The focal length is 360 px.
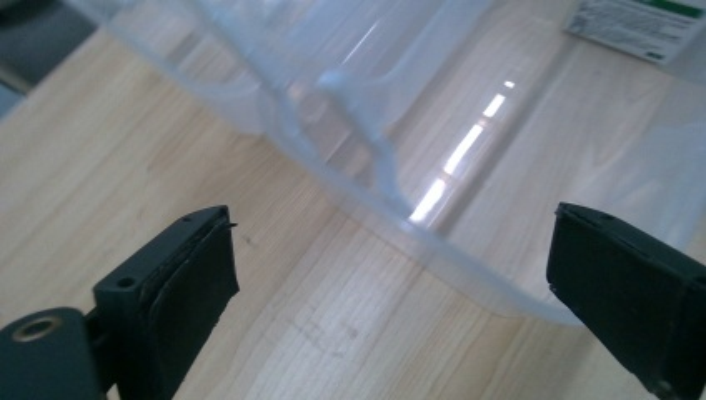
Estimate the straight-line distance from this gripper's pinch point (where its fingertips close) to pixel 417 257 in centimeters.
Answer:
13.5

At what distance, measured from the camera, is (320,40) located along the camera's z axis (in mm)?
320

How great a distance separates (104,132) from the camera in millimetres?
326

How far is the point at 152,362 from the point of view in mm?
61

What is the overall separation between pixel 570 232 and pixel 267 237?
21.3cm

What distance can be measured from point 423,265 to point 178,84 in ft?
0.893

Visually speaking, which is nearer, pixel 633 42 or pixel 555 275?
pixel 555 275

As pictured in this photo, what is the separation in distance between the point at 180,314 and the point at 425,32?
30.1 centimetres

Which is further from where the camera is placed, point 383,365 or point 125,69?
point 125,69

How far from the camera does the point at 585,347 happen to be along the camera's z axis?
0.207m

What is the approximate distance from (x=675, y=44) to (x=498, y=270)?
0.192 m

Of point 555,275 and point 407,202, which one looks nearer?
point 555,275

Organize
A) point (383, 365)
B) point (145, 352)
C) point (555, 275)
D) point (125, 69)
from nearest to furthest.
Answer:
point (145, 352) → point (555, 275) → point (383, 365) → point (125, 69)

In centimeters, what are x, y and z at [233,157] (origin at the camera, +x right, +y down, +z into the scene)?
(-9.7, -3.5, 29.4)

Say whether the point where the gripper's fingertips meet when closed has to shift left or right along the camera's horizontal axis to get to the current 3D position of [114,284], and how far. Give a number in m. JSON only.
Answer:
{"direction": "left", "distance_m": 0.049}

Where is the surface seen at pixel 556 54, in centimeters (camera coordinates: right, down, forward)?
(15.6, -11.2, 27.5)

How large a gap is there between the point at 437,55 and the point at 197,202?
22.6cm

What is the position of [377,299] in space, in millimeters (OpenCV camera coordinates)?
(16, 64, 236)

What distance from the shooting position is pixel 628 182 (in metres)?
0.234

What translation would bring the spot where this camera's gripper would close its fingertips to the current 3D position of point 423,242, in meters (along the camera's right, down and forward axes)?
(0.038, 0.021, 0.130)

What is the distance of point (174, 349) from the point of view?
0.219 ft

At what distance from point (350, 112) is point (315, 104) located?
0.031 metres

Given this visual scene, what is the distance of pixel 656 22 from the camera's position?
0.233m

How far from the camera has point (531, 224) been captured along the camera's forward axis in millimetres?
236

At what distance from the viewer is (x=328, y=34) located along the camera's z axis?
32.1 centimetres

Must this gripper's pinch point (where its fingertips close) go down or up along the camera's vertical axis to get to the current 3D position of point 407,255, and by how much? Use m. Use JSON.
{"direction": "down", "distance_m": 0.030}

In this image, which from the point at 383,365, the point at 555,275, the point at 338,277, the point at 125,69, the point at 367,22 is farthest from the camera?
the point at 125,69
